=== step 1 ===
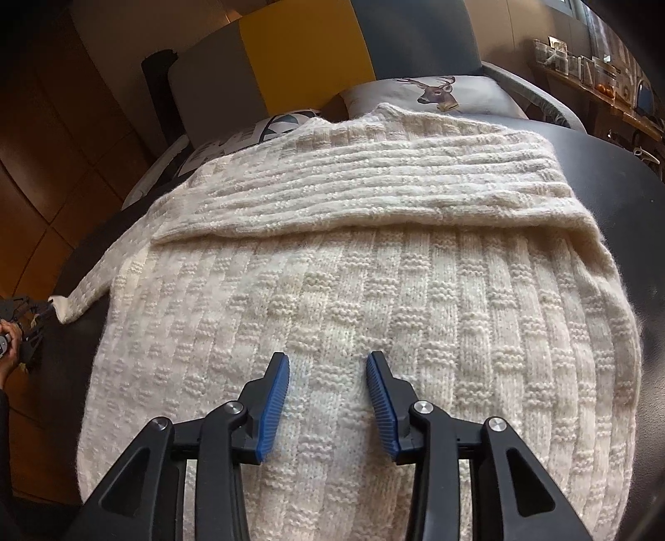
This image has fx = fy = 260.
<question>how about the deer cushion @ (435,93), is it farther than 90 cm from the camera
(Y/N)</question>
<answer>N</answer>
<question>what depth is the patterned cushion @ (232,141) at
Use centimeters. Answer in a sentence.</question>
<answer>Looking through the camera, the patterned cushion @ (232,141) is about 62.2 cm away.</answer>
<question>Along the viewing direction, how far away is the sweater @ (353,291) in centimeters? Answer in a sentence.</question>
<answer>The distance from the camera to the sweater @ (353,291) is 14.2 cm.</answer>
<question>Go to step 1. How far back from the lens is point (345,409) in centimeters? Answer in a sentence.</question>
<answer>Looking through the camera, point (345,409) is about 10.9 cm away.</answer>
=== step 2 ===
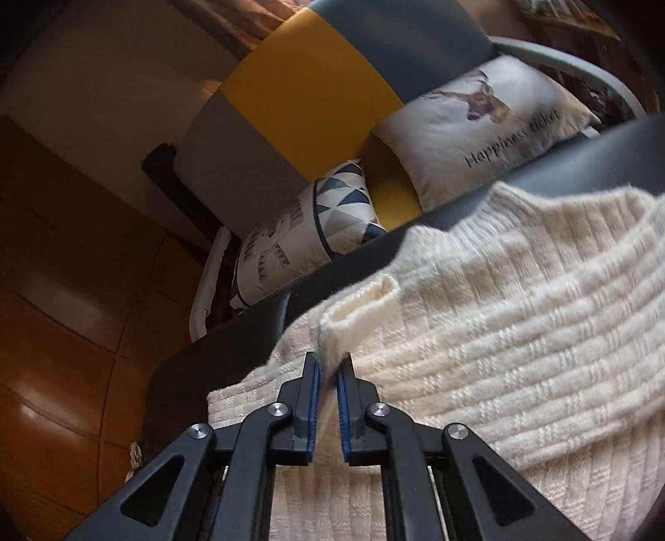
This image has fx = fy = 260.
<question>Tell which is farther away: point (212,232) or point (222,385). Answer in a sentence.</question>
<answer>Between point (212,232) and point (222,385), the object deeper in the scene is point (212,232).</answer>
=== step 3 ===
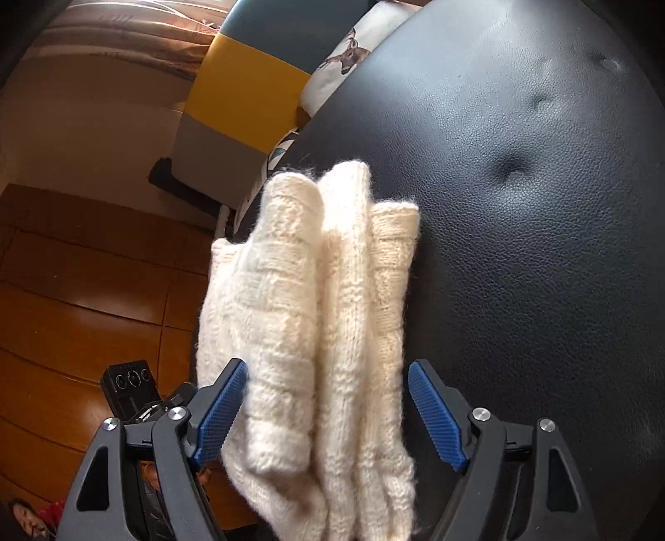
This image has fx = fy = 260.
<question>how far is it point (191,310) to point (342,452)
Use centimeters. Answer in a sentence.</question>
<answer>As the crow flies, point (191,310) to point (342,452) is 149.2 cm.</answer>
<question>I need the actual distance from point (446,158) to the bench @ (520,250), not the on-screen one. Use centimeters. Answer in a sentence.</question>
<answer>The distance separating point (446,158) and the bench @ (520,250) is roughly 8.0 cm.</answer>
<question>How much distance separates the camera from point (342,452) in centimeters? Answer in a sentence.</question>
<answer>The distance from the camera to point (342,452) is 10.6 cm.</answer>
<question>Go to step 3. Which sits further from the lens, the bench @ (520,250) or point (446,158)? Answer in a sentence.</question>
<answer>Between the bench @ (520,250) and point (446,158), the one that lies farther from the camera is point (446,158).</answer>
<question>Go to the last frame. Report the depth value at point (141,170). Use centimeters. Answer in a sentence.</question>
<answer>The estimated depth of point (141,170) from the camera is 104.1 cm.</answer>
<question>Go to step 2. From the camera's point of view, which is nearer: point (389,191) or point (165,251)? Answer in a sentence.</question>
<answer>Between point (389,191) and point (165,251), the lens is nearest to point (389,191).</answer>
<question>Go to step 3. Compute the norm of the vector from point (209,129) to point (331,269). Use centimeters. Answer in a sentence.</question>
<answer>Taking depth into account, point (209,129) and point (331,269) are 103.1 cm apart.</answer>
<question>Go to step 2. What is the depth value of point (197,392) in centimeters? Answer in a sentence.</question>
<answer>Looking through the camera, point (197,392) is about 42.2 cm away.</answer>
